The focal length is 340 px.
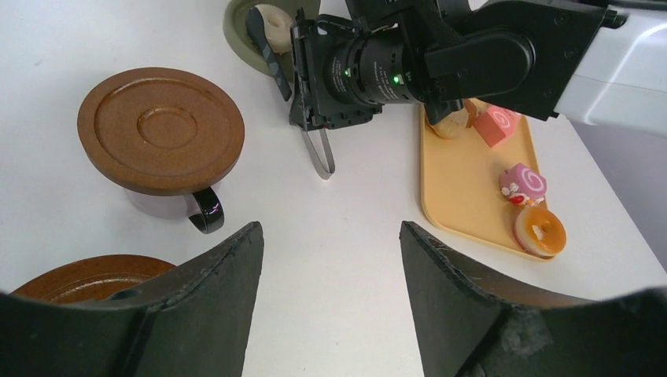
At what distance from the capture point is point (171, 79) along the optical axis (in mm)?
263

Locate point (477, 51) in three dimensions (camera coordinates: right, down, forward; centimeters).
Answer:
(7.7, -7.5, 18.1)

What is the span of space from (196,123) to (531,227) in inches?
16.69

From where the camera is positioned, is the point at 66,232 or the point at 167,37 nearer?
the point at 66,232

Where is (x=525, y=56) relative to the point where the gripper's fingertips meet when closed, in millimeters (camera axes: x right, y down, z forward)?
(98, -85, 20)

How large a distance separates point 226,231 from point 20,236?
0.155 meters

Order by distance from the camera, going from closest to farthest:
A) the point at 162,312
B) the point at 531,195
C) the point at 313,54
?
the point at 162,312 < the point at 313,54 < the point at 531,195

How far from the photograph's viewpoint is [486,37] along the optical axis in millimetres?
176

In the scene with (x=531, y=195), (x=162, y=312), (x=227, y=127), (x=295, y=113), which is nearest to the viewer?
(x=162, y=312)

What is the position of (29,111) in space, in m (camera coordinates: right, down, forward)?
(-0.281, -0.072, 0.308)

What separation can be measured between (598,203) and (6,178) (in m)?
0.802

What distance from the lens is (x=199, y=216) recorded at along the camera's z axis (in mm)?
284

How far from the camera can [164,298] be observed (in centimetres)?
7.0

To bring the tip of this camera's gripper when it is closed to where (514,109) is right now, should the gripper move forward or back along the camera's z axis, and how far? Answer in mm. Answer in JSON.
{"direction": "forward", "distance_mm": 49}

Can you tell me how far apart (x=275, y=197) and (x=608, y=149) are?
70.6 centimetres

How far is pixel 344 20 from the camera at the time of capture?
30.1cm

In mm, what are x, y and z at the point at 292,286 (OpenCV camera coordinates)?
(-41, 93, 323)

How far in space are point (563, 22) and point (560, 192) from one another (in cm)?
49.1

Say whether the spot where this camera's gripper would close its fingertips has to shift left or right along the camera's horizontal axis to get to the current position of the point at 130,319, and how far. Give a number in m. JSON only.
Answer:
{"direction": "left", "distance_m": 0.030}

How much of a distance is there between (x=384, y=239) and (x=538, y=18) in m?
0.265

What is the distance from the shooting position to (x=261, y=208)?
0.350 m

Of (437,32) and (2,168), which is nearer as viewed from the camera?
(437,32)

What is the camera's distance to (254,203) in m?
0.349

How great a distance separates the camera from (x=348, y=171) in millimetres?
415

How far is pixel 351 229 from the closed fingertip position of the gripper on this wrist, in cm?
23.0

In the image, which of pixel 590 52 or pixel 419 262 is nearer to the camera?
pixel 419 262

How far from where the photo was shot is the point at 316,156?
39.8cm
